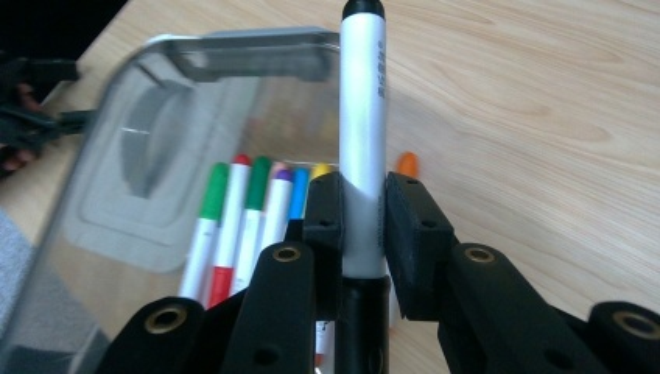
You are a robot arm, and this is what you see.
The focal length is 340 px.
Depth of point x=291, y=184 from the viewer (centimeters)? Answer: About 26.1 cm from the camera.
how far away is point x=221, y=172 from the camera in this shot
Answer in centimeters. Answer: I'd estimate 27.1 cm.
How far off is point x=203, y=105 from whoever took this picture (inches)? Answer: About 13.2 in.
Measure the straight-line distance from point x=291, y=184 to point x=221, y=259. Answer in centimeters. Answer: Straight line: 7.9 cm.
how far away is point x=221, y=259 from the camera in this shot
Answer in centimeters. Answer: About 25.9 cm.
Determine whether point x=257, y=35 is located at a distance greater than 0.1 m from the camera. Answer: yes
